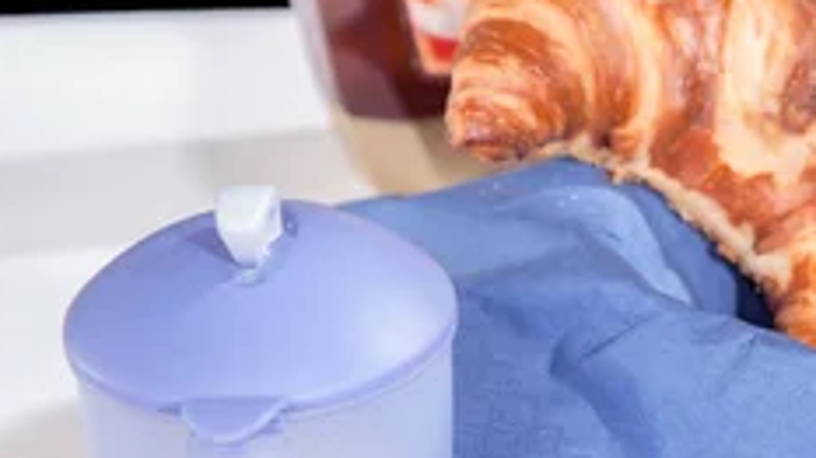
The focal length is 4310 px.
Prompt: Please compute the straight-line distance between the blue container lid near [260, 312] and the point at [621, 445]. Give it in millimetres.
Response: Somewhere around 116 millimetres.

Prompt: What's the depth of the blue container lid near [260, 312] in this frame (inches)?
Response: Somewhere near 35.0 inches.

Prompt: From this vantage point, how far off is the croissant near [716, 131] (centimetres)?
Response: Around 108.4 centimetres.

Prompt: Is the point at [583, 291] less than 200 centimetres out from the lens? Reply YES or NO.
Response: YES

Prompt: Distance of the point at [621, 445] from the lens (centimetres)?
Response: I'd estimate 97.7 centimetres.

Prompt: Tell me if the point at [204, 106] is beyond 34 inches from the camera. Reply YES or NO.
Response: YES

